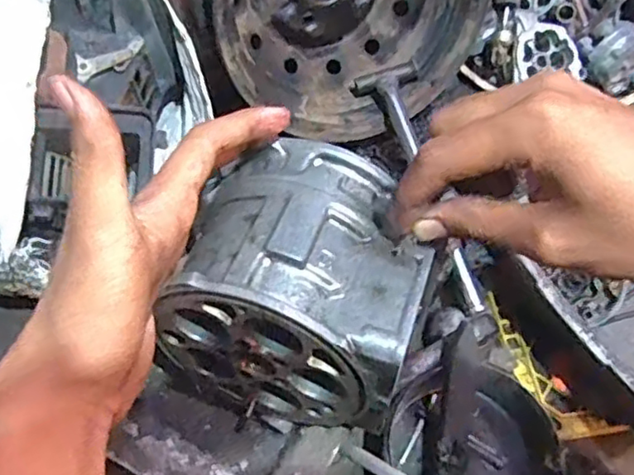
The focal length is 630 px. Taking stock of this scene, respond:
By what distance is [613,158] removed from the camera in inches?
9.41

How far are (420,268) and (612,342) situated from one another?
60.1 cm

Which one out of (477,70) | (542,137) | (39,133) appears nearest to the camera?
(542,137)

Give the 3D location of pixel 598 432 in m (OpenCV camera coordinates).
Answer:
(0.334, 0.231, 0.750)

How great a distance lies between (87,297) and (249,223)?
0.10m

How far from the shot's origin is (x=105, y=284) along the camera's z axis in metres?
0.22

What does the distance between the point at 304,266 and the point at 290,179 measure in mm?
49

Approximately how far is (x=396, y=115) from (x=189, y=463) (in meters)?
0.60

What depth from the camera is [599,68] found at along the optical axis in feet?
2.93

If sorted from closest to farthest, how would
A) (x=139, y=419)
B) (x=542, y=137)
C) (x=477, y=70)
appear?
(x=542, y=137), (x=139, y=419), (x=477, y=70)

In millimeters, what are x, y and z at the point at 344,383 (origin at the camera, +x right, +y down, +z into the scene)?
(13, 68, 297)

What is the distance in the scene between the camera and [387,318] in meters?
0.28

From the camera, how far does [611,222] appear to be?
0.24 meters

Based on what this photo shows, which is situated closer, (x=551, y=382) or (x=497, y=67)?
(x=551, y=382)

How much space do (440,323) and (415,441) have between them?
5.71 inches

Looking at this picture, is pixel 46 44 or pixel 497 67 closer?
pixel 46 44

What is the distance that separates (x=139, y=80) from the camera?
2.535ft

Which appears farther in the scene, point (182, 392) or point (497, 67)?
point (497, 67)

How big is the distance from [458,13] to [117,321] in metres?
0.74

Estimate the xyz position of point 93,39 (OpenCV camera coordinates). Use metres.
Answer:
(-0.257, -0.227, 0.726)

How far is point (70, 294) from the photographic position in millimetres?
223

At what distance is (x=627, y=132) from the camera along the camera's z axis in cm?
24.2

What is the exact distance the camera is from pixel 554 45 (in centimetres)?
89.4
